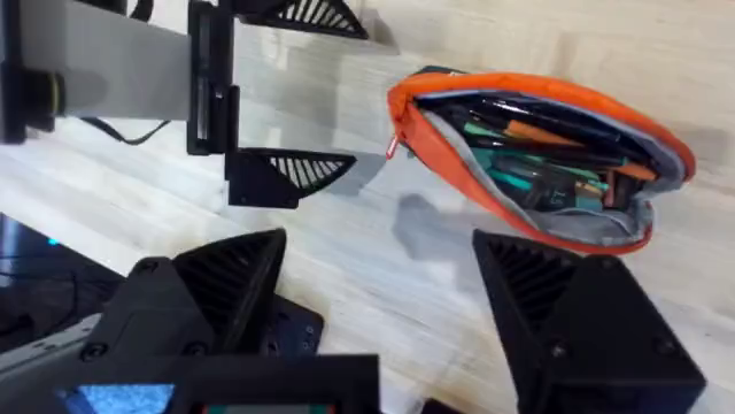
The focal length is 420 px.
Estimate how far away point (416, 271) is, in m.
0.417
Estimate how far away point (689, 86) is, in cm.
32.8
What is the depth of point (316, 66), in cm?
43.0
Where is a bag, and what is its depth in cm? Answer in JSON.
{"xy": [540, 150], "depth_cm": 33.1}
